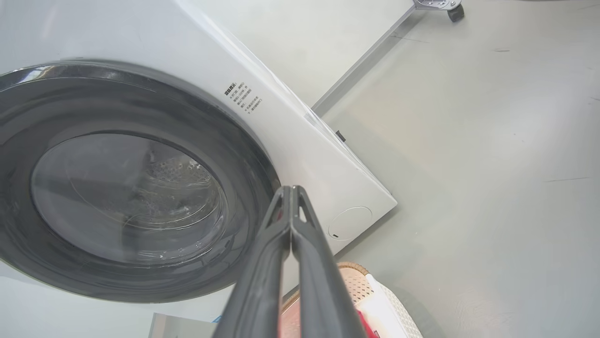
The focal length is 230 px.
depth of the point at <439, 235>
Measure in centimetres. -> 50.7cm.
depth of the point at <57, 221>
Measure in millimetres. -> 391mm.
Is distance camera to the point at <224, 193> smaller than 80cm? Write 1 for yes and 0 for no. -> 1
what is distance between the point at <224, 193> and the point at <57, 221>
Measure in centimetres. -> 29.5cm.
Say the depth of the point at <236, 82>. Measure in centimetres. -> 33.5cm.
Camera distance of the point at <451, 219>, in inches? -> 19.8in.
